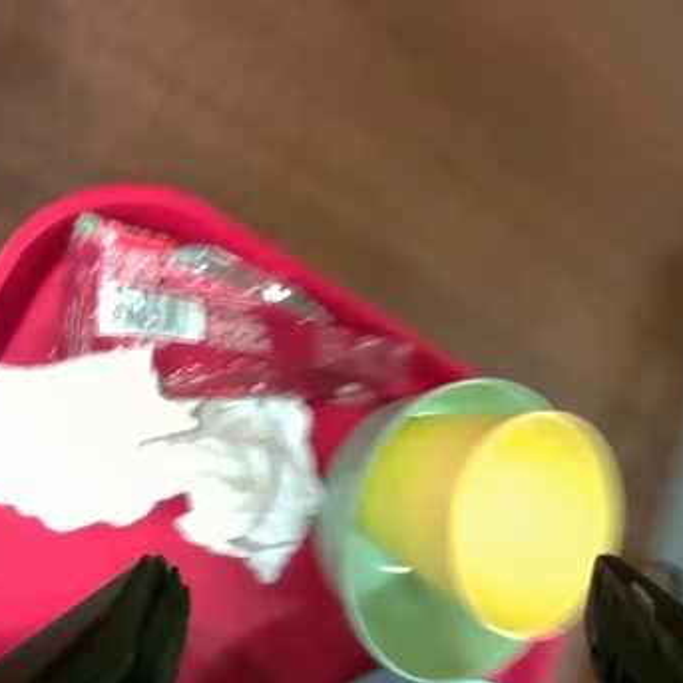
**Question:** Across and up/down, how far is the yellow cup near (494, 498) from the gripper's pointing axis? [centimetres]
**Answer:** 3.7 centimetres right / 6.8 centimetres down.

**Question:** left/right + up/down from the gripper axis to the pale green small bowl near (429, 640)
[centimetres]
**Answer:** 1.7 centimetres right / 13.6 centimetres down.

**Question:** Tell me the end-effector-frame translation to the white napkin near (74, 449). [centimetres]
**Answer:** 9.3 centimetres left / 3.6 centimetres down / 9.0 centimetres forward.

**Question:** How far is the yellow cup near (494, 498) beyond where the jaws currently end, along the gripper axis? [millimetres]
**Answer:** 108 millimetres.

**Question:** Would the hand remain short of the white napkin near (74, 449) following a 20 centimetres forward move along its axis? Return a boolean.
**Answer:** False

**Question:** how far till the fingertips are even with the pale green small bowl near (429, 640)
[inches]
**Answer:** 4.2 inches.

